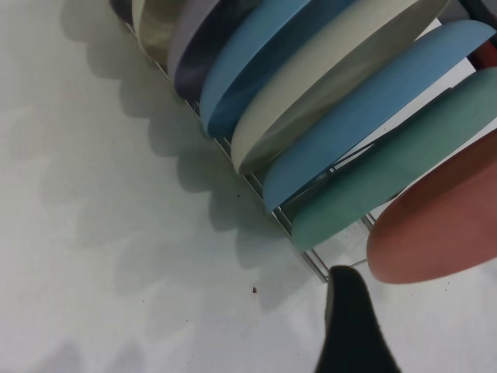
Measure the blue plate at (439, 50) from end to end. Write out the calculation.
Physical span ~ 16.4 cm
Endpoints: (264, 191), (475, 21)
Span in the image = sqrt((475 - 264)**2 + (191 - 21)**2) = 271 px
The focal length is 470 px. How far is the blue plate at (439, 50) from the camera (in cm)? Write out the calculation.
Distance = focal length * physical span / span in the image = 470 * 16.4 / 271 = 28.4 cm
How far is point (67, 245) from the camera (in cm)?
30.5
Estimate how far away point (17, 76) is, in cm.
32.6
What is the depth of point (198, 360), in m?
0.321
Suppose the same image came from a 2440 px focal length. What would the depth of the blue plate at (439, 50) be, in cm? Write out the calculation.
Distance = focal length * physical span / span in the image = 2440 * 16.4 / 271 = 147.7 cm
